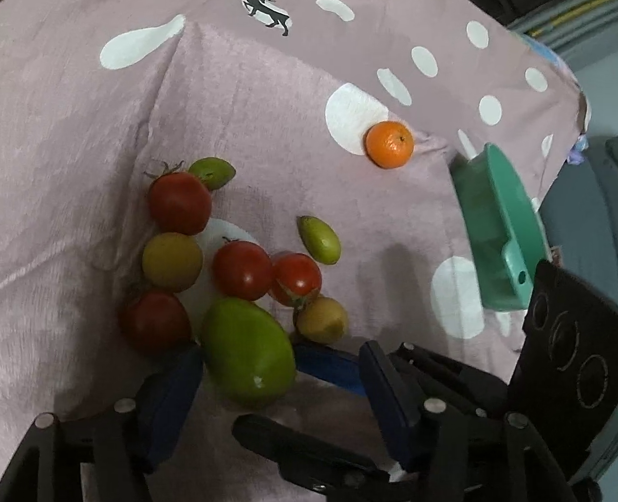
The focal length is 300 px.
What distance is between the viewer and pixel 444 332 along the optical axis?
21.7cm

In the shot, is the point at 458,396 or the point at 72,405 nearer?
the point at 72,405

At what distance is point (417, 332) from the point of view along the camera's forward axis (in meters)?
0.21

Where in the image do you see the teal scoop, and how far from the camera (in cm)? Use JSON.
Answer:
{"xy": [499, 225], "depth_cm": 23.2}

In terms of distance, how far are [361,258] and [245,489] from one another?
0.16m

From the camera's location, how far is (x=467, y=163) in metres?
0.29

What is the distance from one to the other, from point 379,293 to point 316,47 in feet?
0.91

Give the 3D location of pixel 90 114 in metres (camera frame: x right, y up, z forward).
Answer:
(-0.119, 0.080, 0.121)

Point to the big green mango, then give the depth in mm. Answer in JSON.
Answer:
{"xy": [250, 352], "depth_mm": 109}

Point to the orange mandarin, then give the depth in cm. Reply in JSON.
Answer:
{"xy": [389, 143], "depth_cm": 24.0}

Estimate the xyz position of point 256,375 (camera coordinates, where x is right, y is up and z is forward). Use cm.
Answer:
(-2.0, -4.8, 10.7)

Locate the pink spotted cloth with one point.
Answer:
(40, 147)

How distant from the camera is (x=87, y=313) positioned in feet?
0.27

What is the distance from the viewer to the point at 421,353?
159 millimetres

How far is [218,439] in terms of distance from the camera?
0.11 meters

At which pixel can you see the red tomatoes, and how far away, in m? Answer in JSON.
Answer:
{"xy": [241, 270], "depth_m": 0.131}

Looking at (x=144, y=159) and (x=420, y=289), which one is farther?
(x=420, y=289)

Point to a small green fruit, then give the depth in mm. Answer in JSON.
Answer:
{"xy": [319, 240], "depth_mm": 176}

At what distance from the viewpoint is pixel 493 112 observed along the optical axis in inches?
21.05

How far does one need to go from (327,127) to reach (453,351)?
0.689 feet

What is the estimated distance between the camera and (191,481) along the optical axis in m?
0.09

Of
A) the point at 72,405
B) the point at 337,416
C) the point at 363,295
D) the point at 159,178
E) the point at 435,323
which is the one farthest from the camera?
the point at 435,323

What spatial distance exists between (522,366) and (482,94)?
64.2 centimetres
